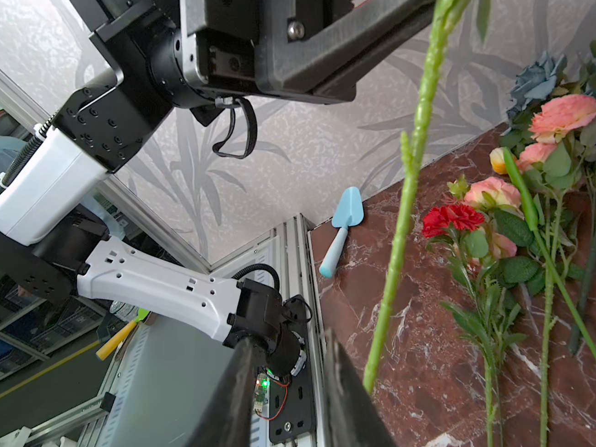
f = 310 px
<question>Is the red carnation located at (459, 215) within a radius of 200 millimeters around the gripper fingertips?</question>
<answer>No.</answer>
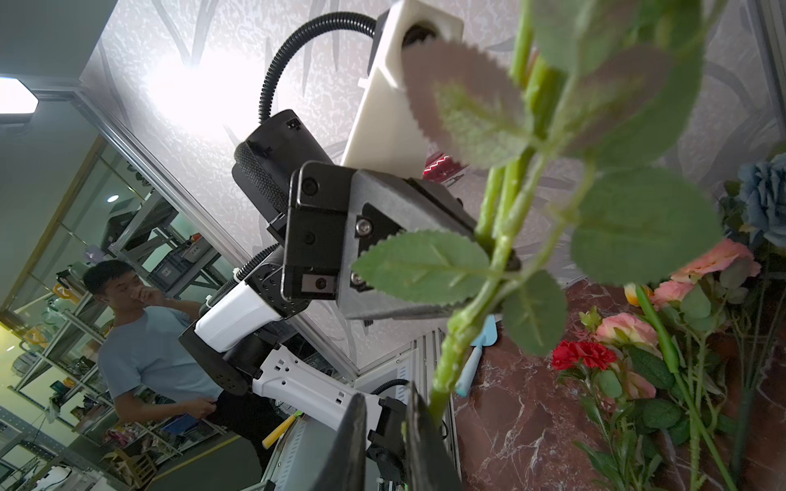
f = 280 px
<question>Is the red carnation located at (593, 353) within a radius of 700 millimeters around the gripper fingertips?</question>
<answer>Yes.</answer>
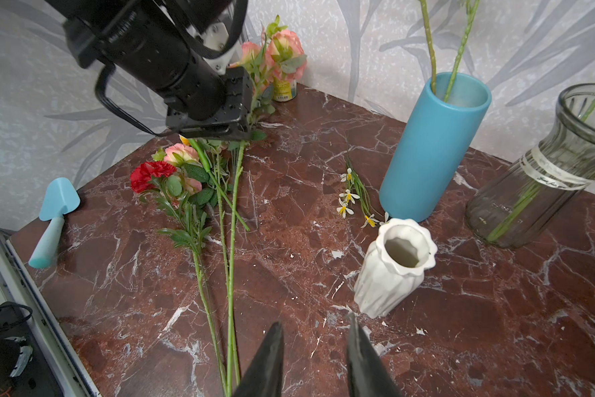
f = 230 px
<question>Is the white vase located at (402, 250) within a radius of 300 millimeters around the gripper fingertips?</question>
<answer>Yes.</answer>
